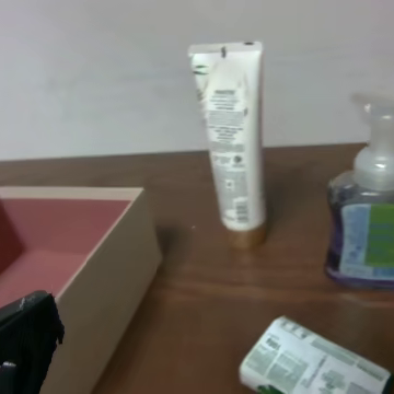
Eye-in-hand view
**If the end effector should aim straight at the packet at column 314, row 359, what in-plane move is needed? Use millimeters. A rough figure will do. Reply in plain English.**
Before approaching the packet at column 314, row 359, the arm must first move 62 millimeters right and 130 millimeters down.

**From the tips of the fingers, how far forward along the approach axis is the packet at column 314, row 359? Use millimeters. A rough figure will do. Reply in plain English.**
Projected onto the approach axis, the distance from the fingertips to the packet at column 314, row 359 comes to 101 millimeters.

